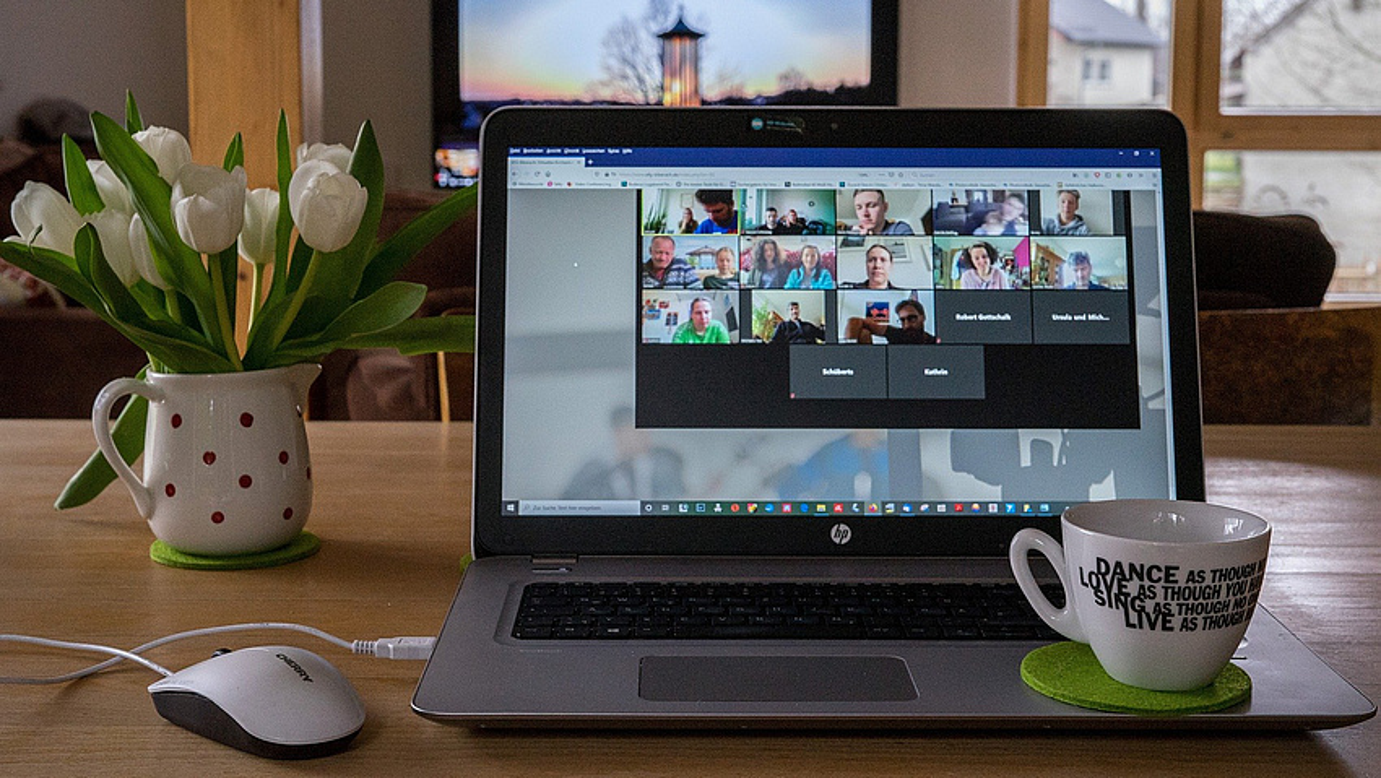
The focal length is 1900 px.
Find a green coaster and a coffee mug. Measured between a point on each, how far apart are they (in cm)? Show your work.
Green coaster: pixel (1120, 697), depth ≈ 80.0 cm
Coffee mug: pixel (1152, 585), depth ≈ 78.7 cm
Difference in the image plane ≈ 5.0 cm
Depth difference = 80.0 - 78.7 = 1.3 cm
Total distance = √(difference in the image plane² + depth difference²) = √(5.0² + 1.3²) = 5.2 cm
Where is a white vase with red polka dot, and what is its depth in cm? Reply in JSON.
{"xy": [218, 457], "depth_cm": 103.6}
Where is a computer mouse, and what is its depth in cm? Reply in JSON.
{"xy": [264, 702], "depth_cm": 78.1}
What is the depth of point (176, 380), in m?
1.035
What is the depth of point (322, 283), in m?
1.072
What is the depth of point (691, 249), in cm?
102.3
